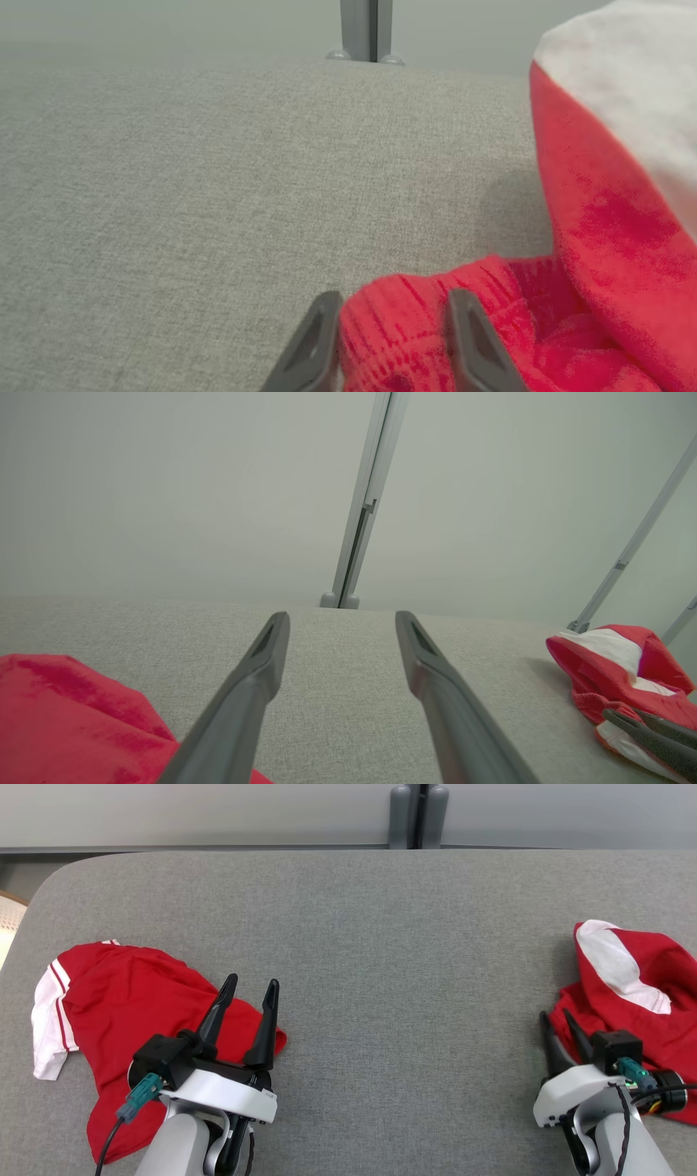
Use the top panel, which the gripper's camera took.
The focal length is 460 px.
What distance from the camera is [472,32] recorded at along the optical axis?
1.972ft

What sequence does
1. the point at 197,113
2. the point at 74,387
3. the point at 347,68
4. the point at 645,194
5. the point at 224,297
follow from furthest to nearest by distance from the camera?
the point at 347,68 → the point at 197,113 → the point at 224,297 → the point at 74,387 → the point at 645,194

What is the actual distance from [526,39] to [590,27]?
52.0 centimetres

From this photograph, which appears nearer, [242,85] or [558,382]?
[558,382]

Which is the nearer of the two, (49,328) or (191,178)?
(49,328)

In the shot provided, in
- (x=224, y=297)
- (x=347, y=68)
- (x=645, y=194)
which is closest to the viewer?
(x=645, y=194)

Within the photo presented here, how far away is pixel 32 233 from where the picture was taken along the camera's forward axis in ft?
0.574

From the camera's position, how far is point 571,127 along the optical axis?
0.356 ft

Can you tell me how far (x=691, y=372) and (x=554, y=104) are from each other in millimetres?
69

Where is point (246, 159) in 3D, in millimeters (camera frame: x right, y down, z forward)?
(-45, -15, 211)

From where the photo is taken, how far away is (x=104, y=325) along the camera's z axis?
140mm

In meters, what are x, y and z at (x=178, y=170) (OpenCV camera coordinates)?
(-0.073, -0.011, 0.206)

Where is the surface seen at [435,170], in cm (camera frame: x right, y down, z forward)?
(3.9, -1.1, 20.5)

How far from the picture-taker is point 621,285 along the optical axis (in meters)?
0.094

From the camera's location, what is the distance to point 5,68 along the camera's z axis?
0.309 m

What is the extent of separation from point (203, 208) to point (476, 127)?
14.2cm

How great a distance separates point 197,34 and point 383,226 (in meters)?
0.604

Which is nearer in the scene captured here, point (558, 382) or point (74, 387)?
point (558, 382)

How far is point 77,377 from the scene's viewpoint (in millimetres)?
125

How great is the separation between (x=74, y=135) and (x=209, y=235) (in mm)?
106

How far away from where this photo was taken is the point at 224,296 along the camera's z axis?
0.484ft

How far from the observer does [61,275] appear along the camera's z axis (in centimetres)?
15.7

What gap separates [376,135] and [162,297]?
5.00 inches
